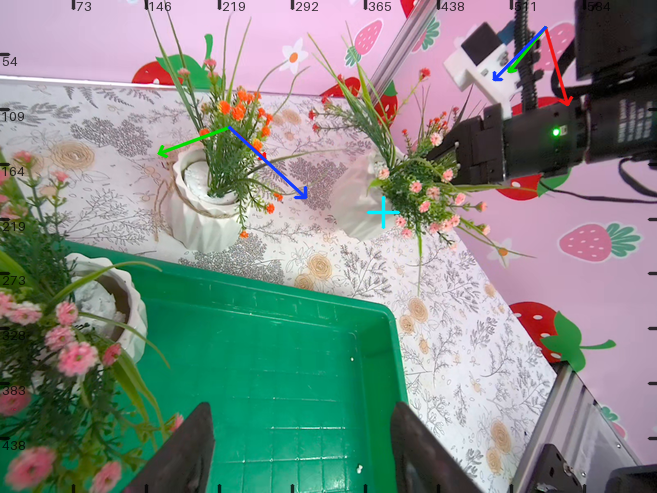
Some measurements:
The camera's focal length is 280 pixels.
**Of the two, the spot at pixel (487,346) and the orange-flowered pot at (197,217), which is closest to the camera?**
the orange-flowered pot at (197,217)

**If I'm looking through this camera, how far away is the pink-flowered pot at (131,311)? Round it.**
20 cm

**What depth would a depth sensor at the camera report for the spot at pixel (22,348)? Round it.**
12 cm

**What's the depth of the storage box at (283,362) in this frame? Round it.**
30 cm

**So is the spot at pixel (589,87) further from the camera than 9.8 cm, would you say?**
yes

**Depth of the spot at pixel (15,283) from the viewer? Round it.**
13 cm

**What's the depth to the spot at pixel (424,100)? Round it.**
68 cm

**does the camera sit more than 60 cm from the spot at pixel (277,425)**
no

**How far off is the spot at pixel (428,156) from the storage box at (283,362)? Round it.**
26 cm

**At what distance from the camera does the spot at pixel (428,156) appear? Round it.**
30 cm

